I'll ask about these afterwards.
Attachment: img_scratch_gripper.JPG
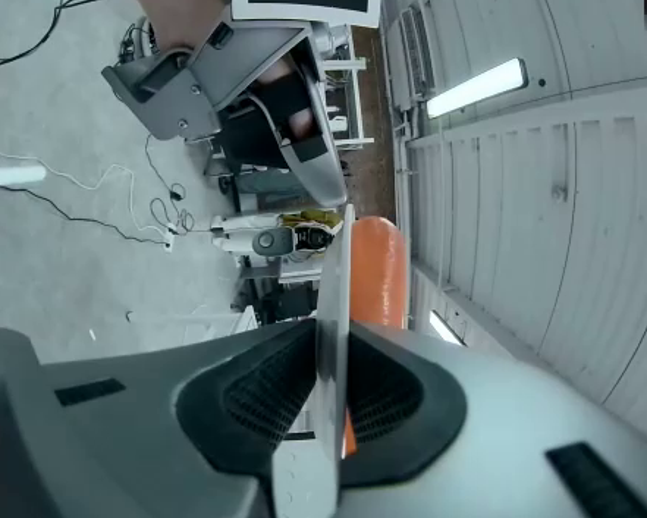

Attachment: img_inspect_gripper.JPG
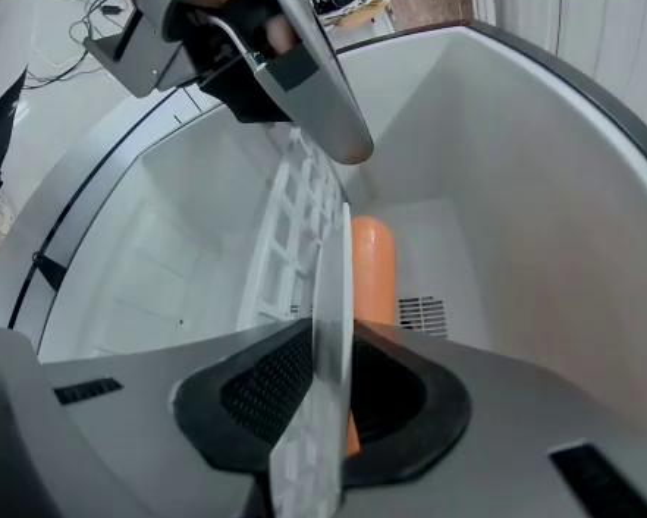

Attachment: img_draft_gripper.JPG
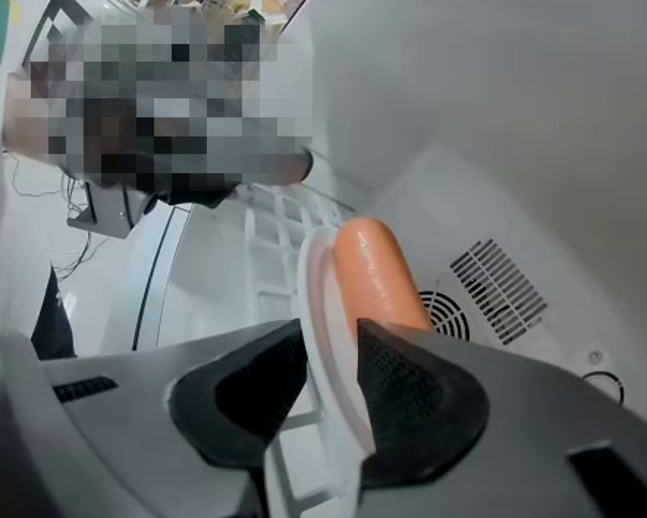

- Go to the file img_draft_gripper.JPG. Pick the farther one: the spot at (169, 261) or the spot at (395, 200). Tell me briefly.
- The spot at (169, 261), by depth.
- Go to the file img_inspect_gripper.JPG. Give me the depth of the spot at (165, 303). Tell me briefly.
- Close to 1 ft.
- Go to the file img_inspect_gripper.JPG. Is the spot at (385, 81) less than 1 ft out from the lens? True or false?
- true
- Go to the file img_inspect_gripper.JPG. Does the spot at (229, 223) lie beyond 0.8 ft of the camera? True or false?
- true
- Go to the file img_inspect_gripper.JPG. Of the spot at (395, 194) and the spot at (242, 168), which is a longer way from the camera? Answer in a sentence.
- I'd go with the spot at (395, 194).
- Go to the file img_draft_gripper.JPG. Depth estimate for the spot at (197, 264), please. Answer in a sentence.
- It's 1 ft away.
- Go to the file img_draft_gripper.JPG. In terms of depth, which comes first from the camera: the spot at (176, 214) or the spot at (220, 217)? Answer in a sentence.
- The spot at (220, 217) is in front.
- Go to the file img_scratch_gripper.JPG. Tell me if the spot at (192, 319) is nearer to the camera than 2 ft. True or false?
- false
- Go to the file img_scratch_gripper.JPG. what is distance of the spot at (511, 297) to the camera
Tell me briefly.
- Depth: 6 ft.
